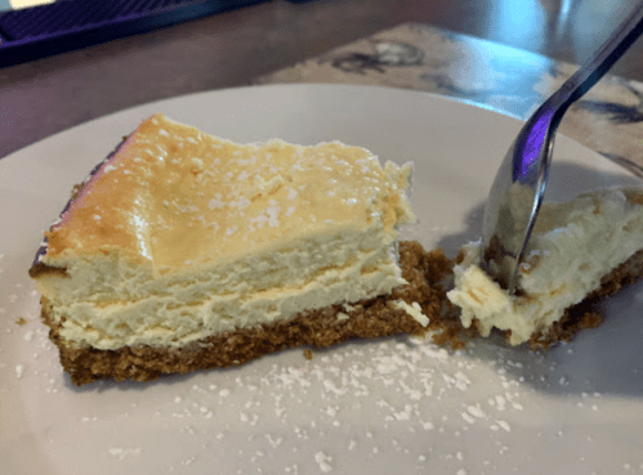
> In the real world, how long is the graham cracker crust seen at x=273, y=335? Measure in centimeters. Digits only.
8.8
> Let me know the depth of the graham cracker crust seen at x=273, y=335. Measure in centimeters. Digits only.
16.2
